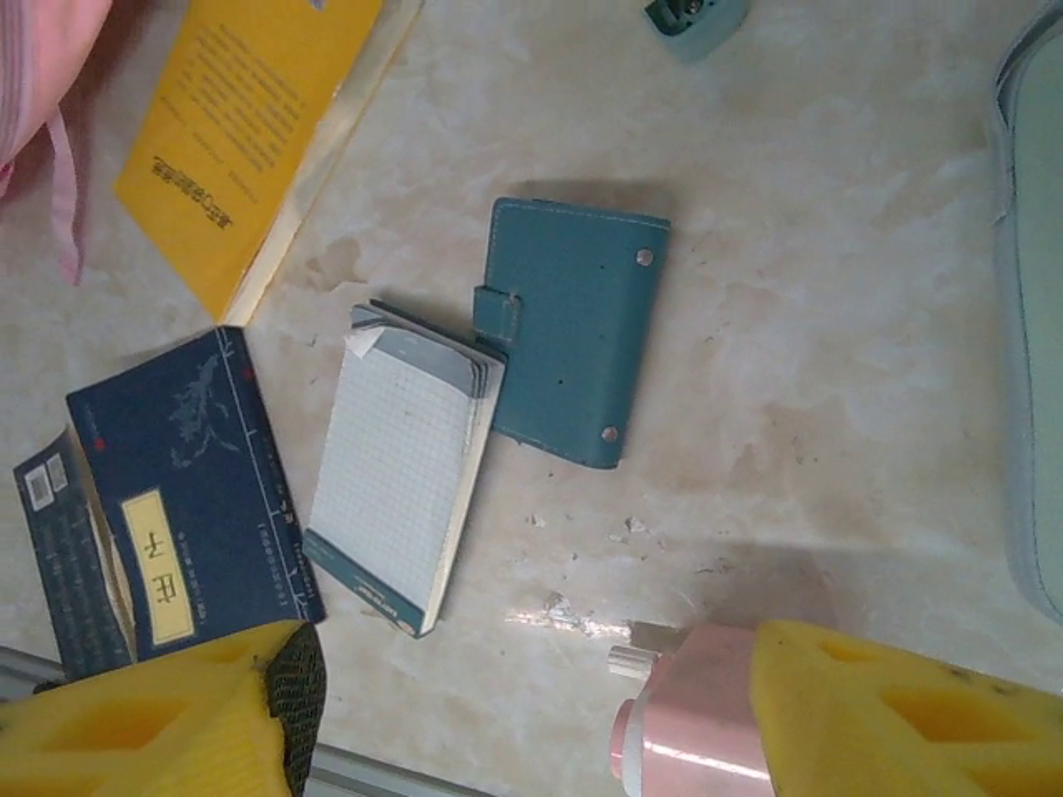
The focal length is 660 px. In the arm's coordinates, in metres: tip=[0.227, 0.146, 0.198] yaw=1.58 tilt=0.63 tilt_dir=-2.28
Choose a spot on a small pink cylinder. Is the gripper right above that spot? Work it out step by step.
Small pink cylinder: at (690, 723)
Going straight down, the gripper lands at: (763, 472)
Gap right in the picture ≈ -0.009 m
Gap up in the picture ≈ -0.069 m
Picture right, in the arm's axes = (cos(yaw), sin(yaw)) = (cos(1.58), sin(1.58)) = (-0.009, 1.000)
Picture up, in the arm's axes = (-sin(yaw), cos(yaw)) = (-1.000, -0.009)
Move = gap right × picture right + gap up × picture up = -0.009 × (-0.009, 1.000) + (-0.069) × (-1.000, -0.009) = (0.069, -0.008) m
Target = tip + move = (0.227, 0.146) + (0.069, -0.008) = (0.296, 0.138) m
Length of the move = √(0.069² + (-0.008)²) = 0.069 m
Lined up (within 0.02 m)? 0.069 ≥ 0.02, so no
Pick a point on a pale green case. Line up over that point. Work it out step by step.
Pale green case: at (1038, 332)
Going straight down, the gripper lands at: (763, 472)
Gap right in the picture ≈ 0.081 m
Gap up in the picture ≈ 0.050 m
Picture right, in the arm's axes = (cos(yaw), sin(yaw)) = (cos(1.58), sin(1.58)) = (-0.009, 1.000)
Picture up, in the arm's axes = (-sin(yaw), cos(yaw)) = (-1.000, -0.009)
Move = gap right × picture right + gap up × picture up = 0.081 × (-0.009, 1.000) + 0.050 × (-1.000, -0.009) = (-0.051, 0.081) m
Target = tip + move = (0.227, 0.146) + (-0.051, 0.081) = (0.176, 0.227) m
Length of the move = √((-0.051)² + 0.081²) = 0.096 m
Already lined up (within 0.02 m)? 0.096 ≥ 0.02, so no
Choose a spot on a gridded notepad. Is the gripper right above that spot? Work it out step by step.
Gridded notepad: at (399, 465)
Going straight down, the gripper lands at: (763, 472)
Gap right in the picture ≈ -0.170 m
Gap up in the picture ≈ -0.006 m
Picture right, in the arm's axes = (cos(yaw), sin(yaw)) = (cos(1.58), sin(1.58)) = (-0.009, 1.000)
Picture up, in the arm's axes = (-sin(yaw), cos(yaw)) = (-1.000, -0.009)
Move = gap right × picture right + gap up × picture up = -0.170 × (-0.009, 1.000) + (-0.006) × (-1.000, -0.009) = (0.008, -0.170) m
Target = tip + move = (0.227, 0.146) + (0.008, -0.170) = (0.235, -0.024) m
Length of the move = √(0.008² + (-0.170)²) = 0.170 m
Lined up (within 0.02 m)? 0.170 ≥ 0.02, so no
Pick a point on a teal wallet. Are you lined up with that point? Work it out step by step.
Teal wallet: at (573, 324)
Going straight down, the gripper lands at: (763, 472)
Gap right in the picture ≈ -0.073 m
Gap up in the picture ≈ 0.060 m
Picture right, in the arm's axes = (cos(yaw), sin(yaw)) = (cos(1.58), sin(1.58)) = (-0.009, 1.000)
Picture up, in the arm's axes = (-sin(yaw), cos(yaw)) = (-1.000, -0.009)
Move = gap right × picture right + gap up × picture up = -0.073 × (-0.009, 1.000) + 0.060 × (-1.000, -0.009) = (-0.059, -0.074) m
Target = tip + move = (0.227, 0.146) + (-0.059, -0.074) = (0.168, 0.072) m
Length of the move = √((-0.059)² + (-0.074)²) = 0.095 m
Lined up (within 0.02 m)? 0.095 ≥ 0.02, so no
